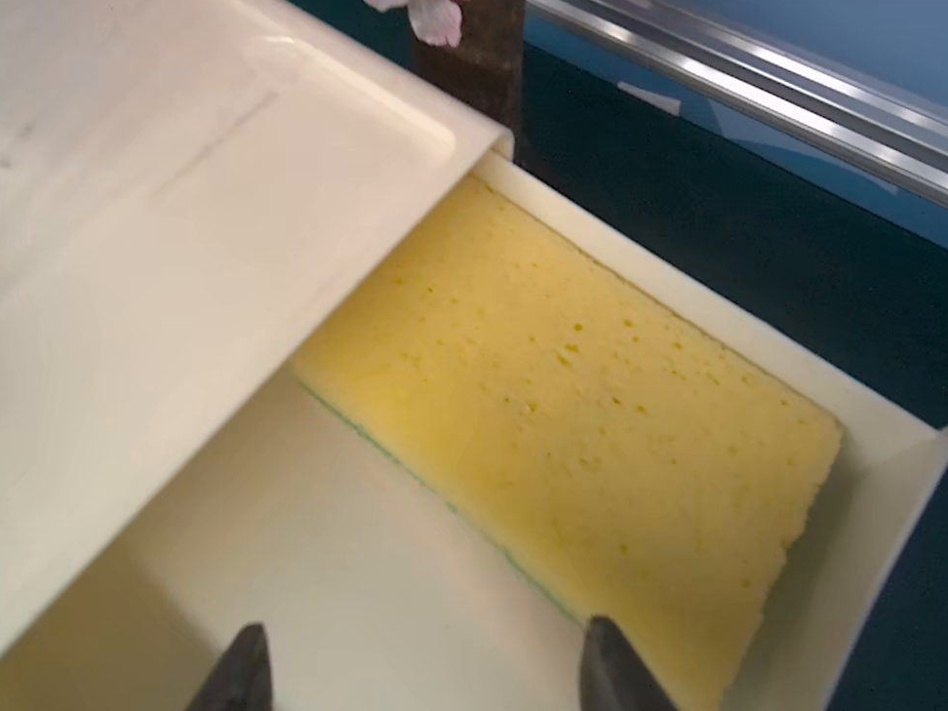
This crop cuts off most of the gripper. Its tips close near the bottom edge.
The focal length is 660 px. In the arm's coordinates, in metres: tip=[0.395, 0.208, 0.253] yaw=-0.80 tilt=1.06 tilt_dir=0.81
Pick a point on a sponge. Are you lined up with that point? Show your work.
Sponge: pixel (615, 447)
Going straight down, the gripper lands at: (425, 698)
Offset right in the picture ~ 0.049 m
Offset up in the picture ~ 0.058 m
Picture right, in the arm's axes = (cos(yaw), sin(yaw)) = (cos(-0.80), sin(-0.80)) = (0.697, -0.717)
Picture up, in the arm's axes = (-sin(yaw), cos(yaw)) = (0.717, 0.697)
Move = offset right * picture right + offset up * picture up = 0.049 * (0.697, -0.717) + 0.058 * (0.717, 0.697) = (0.076, 0.005) m
Target = tip + move = (0.395, 0.208) + (0.076, 0.005) = (0.471, 0.213) m
Length of the move = sqrt(0.076**2 + 0.005**2) = 0.076 m
Lined up (within 0.02 m)? 0.076 >= 0.02, so no
